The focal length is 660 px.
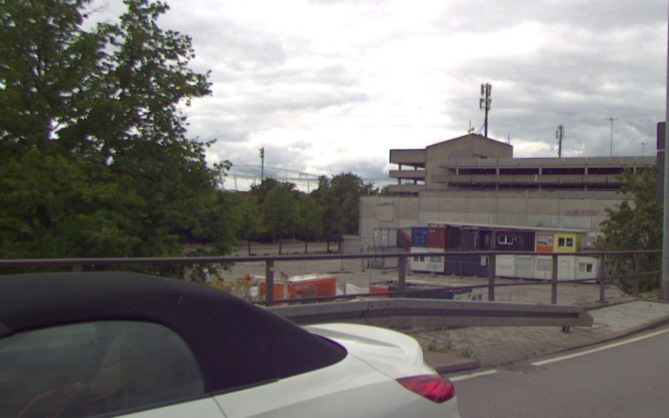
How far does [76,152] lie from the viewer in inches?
714

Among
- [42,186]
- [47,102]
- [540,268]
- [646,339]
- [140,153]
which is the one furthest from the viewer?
[540,268]

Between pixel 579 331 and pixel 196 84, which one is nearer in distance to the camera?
pixel 579 331

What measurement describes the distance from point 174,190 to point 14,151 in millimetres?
3920

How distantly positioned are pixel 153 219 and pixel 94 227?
395 centimetres

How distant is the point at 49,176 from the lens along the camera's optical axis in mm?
16520

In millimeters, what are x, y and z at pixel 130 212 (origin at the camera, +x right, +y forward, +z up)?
(-5389, 18477, -102)

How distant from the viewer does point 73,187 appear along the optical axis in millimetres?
15050

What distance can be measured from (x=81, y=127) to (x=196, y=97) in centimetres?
303

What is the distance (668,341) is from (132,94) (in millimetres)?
14099

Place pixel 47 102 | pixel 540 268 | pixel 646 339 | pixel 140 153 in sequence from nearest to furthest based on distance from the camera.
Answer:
pixel 646 339 < pixel 47 102 < pixel 140 153 < pixel 540 268

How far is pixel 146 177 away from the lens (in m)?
20.4

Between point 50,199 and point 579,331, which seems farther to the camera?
point 50,199

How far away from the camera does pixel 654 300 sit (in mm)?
13345

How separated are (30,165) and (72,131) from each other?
104 inches

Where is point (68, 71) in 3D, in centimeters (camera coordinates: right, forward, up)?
(-666, 1776, 334)

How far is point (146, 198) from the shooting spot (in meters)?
17.9

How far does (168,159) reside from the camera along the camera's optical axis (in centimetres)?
1859

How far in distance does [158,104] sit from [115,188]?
3.76 meters

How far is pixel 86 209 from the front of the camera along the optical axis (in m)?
18.2

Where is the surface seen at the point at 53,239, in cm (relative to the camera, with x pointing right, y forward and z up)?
(-584, 1467, -63)

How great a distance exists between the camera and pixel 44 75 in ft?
55.2
